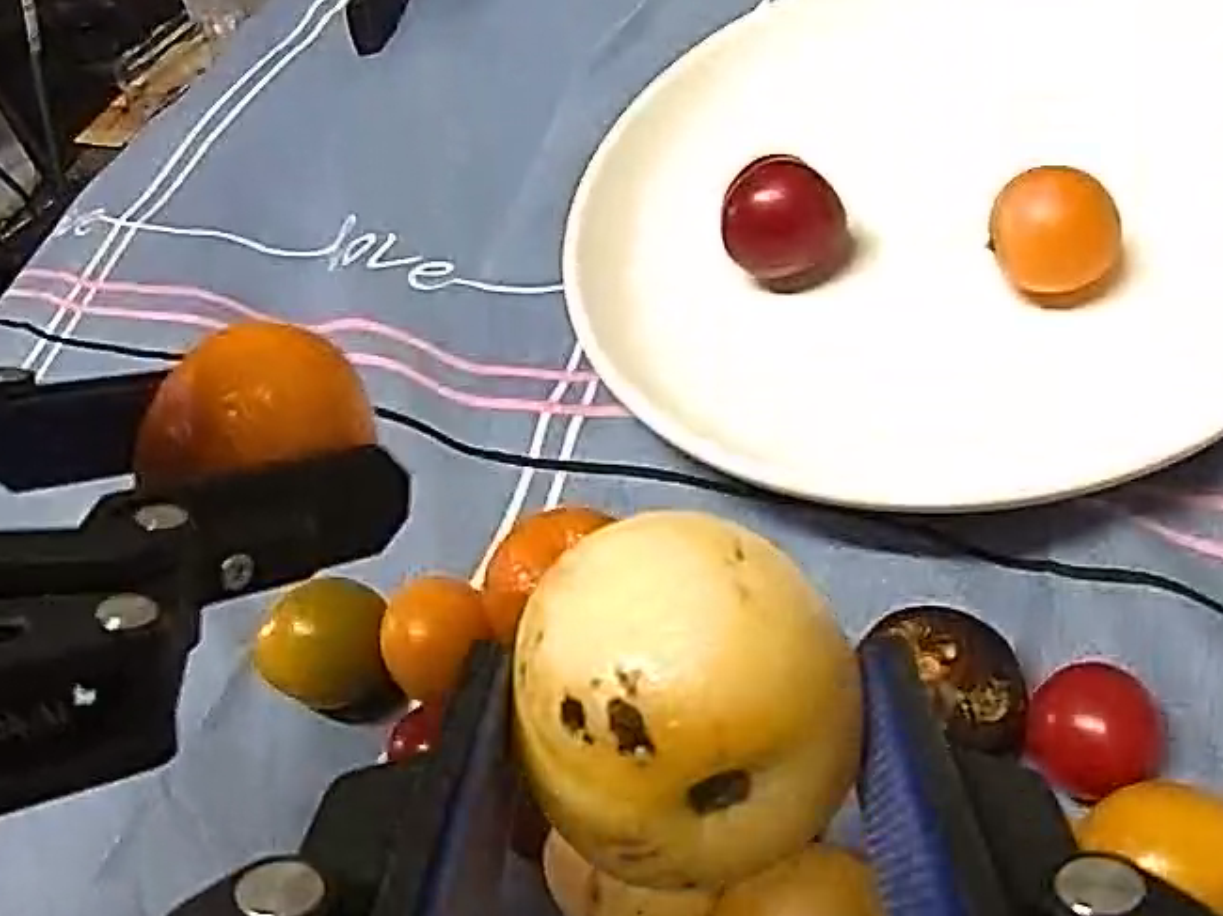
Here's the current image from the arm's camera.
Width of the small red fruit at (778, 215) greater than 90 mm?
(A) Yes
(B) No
(B)
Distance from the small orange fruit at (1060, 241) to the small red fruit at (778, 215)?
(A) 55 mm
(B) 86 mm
(B)
